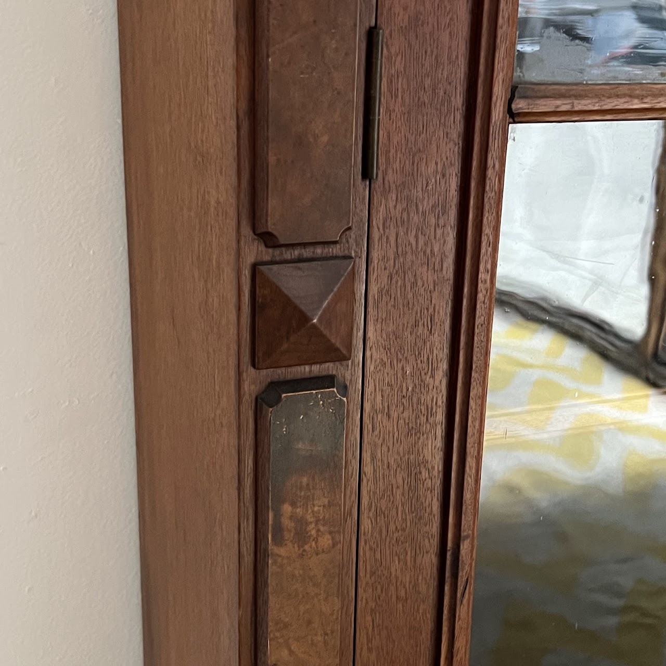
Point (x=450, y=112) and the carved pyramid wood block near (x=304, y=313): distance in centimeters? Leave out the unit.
10.6
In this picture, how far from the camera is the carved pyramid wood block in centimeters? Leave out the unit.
59.6
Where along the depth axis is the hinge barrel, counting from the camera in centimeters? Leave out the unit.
58.6
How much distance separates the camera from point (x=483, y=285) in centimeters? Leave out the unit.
63.0
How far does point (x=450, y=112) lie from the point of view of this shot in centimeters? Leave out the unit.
60.4
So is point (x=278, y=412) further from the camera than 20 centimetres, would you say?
Yep
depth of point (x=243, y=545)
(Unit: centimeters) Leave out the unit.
62.2
